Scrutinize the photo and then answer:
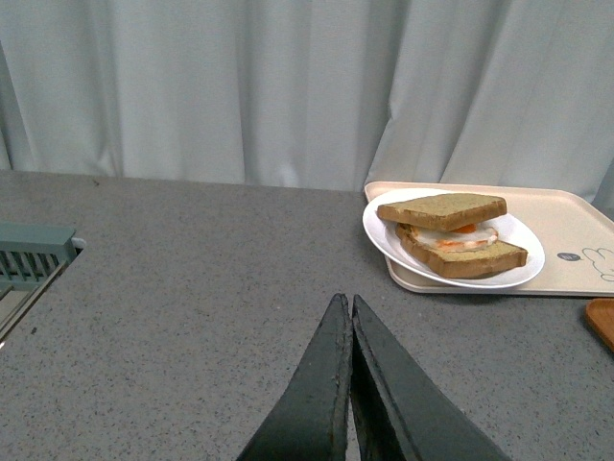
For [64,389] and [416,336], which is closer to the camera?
[64,389]

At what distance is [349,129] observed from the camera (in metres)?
0.593

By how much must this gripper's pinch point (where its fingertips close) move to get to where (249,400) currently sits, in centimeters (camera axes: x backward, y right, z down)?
(-21.9, -5.8, 12.0)

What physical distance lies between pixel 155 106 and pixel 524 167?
613 mm

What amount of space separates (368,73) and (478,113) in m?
0.179

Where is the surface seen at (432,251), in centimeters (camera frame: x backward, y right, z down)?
(-44.6, 14.6, 1.7)

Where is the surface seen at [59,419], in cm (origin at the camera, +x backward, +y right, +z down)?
(-29.8, -19.4, 14.4)

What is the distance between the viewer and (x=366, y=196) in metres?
0.617

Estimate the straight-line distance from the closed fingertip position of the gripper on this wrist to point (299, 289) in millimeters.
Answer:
344

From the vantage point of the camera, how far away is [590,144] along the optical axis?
2.053 ft

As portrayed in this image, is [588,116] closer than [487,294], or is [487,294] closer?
[487,294]

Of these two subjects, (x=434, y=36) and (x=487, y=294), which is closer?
(x=487, y=294)

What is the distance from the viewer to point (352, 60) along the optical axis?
0.535 meters

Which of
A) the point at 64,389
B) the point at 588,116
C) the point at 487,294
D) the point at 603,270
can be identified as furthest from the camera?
the point at 588,116

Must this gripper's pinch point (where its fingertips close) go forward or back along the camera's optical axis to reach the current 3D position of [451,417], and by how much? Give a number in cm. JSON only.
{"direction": "back", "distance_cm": 4.1}

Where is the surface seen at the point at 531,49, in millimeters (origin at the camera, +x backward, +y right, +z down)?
(-531, 315, -261)

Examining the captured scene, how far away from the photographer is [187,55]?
21.37 inches

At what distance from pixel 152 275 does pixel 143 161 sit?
272 mm

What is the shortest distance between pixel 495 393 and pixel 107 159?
2.139 ft

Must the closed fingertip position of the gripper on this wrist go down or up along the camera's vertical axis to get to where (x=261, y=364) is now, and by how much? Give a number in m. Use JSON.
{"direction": "down", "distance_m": 0.100}

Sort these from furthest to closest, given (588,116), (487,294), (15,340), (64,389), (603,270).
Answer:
(588,116), (603,270), (487,294), (15,340), (64,389)

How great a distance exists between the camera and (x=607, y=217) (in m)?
0.649

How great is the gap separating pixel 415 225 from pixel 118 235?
1.271 feet

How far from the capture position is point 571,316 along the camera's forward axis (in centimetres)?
43.1

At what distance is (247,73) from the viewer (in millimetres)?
562

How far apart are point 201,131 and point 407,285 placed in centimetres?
39.7

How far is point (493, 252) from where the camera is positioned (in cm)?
44.6
